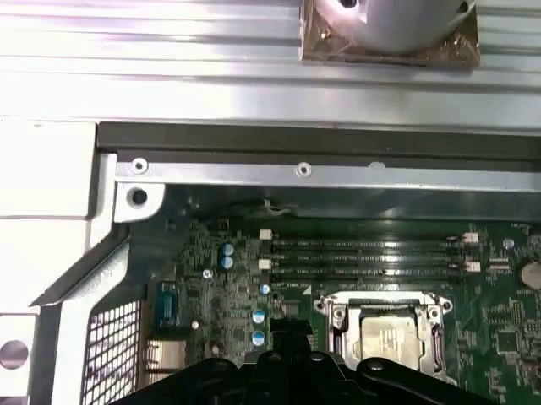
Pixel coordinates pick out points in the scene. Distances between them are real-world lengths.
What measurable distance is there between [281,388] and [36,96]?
0.30m

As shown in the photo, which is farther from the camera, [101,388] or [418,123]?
[418,123]

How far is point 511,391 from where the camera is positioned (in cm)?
24.2

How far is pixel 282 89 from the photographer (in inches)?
11.67

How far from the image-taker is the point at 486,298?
0.823 ft

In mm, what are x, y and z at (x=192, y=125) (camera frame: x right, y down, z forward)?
(-24, -26, 105)

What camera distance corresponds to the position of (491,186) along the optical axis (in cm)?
10.7

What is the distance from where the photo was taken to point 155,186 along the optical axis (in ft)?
0.34

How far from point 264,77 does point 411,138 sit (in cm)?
21.9

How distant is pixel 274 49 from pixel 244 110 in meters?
0.07

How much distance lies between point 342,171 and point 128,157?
67 mm

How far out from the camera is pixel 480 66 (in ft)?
1.00

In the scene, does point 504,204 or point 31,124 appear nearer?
point 31,124

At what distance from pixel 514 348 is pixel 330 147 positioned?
0.25 meters

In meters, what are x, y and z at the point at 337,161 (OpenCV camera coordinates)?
(0.021, -0.014, 0.106)

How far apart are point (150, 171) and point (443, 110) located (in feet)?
0.94

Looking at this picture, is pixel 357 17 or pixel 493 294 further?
pixel 357 17

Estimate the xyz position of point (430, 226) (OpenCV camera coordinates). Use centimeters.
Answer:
(12.3, 1.5, 25.6)

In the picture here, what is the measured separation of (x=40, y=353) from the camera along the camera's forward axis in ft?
0.35

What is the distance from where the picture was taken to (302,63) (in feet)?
0.99

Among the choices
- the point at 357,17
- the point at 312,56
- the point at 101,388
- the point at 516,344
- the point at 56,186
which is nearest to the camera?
the point at 56,186

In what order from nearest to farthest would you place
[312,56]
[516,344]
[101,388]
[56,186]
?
[56,186], [101,388], [516,344], [312,56]

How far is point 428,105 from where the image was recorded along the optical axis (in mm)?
301
